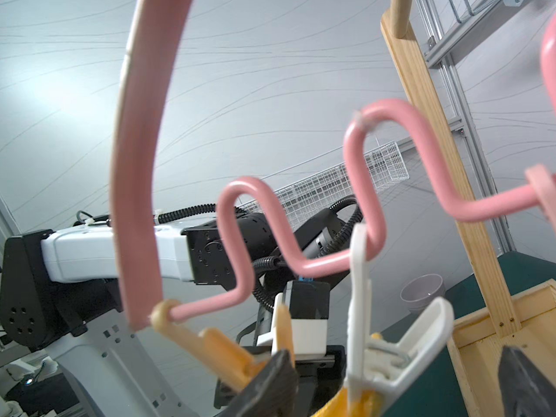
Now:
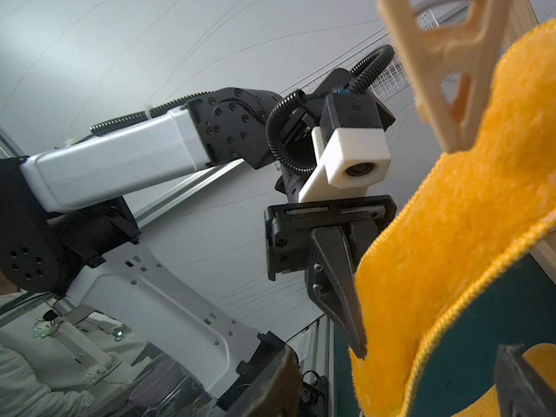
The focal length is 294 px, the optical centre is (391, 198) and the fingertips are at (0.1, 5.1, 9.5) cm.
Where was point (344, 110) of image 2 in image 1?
[298, 299]
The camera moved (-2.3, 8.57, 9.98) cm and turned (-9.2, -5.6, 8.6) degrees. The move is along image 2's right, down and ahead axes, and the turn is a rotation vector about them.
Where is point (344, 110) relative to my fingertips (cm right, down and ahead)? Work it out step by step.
In image 1: (298, 299)
Lens distortion: small, but non-square pixels can throw off triangulation
Depth: about 17.5 cm
Right of the camera: about -2.8 cm
Down from the camera: about -4.9 cm
Offset = (right, down, depth) - fingertips = (-2.8, -4.9, 17.5) - (0.1, 5.1, 9.5) = (-2.9, -10.0, 8.0) cm
Between the fingers? no
